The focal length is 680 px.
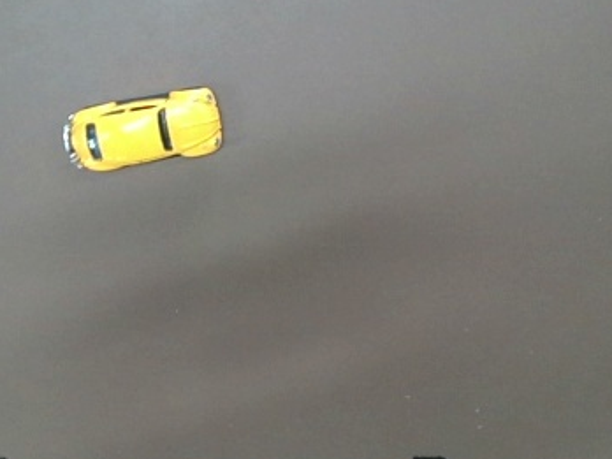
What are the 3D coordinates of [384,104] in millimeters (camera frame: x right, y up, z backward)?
(57, 92, -507)

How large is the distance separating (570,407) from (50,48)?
502 mm

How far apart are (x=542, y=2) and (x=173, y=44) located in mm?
270

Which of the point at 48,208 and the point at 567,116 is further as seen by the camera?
the point at 567,116

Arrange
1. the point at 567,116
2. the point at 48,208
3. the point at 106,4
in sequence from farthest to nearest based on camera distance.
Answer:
the point at 567,116
the point at 48,208
the point at 106,4

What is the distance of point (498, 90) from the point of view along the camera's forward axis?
51.5 cm

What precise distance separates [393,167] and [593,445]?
0.992 feet

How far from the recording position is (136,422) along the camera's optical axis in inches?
21.47

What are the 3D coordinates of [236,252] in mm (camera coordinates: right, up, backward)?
(-54, -17, -521)

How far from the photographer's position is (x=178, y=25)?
1.557 ft

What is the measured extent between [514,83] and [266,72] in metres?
0.185

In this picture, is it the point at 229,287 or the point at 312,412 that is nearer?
the point at 229,287

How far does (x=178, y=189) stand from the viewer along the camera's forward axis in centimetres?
50.4

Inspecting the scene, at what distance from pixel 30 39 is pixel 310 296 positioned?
0.281 m

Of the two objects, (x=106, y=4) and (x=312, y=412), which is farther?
(x=312, y=412)

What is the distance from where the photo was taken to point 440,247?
540 mm

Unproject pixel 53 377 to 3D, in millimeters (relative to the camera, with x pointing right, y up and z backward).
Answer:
(-200, -117, -528)

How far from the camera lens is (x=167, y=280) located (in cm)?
52.0

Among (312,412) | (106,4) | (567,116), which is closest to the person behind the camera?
(106,4)

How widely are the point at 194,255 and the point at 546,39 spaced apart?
1.006ft

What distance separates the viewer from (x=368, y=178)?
519 mm

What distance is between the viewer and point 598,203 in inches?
21.55

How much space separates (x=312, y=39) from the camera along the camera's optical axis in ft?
1.604
